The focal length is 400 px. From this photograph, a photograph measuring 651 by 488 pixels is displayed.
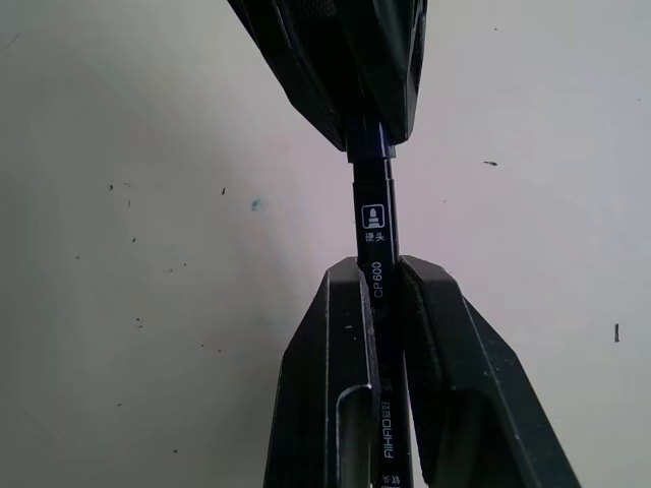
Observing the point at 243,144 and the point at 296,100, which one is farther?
the point at 243,144

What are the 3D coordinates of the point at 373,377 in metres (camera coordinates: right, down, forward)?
(0.008, 0.020, 0.061)

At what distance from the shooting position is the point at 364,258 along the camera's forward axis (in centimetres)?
9.5

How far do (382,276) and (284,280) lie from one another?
0.048m

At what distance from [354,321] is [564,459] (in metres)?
0.035

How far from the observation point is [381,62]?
0.248ft

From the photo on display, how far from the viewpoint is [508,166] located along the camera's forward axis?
13.9 cm

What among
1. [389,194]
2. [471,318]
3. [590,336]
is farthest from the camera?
[590,336]

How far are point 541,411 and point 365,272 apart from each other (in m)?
0.045

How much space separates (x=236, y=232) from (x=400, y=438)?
84mm

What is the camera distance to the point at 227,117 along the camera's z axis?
0.485ft

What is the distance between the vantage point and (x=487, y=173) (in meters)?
0.137

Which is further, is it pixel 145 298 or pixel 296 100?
pixel 145 298

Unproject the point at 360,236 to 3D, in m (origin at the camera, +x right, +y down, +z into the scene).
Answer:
(0.010, -0.002, 0.096)

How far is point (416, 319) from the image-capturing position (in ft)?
0.243

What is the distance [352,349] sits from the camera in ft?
0.211

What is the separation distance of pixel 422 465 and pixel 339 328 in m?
0.030

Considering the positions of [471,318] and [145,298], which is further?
[145,298]

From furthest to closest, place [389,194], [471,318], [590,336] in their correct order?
[590,336]
[389,194]
[471,318]

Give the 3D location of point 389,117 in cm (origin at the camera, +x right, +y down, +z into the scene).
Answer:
(1.5, -2.7, 8.7)

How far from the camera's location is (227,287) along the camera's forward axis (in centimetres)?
13.3

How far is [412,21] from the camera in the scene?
0.077 meters

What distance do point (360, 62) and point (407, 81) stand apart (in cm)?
1.1
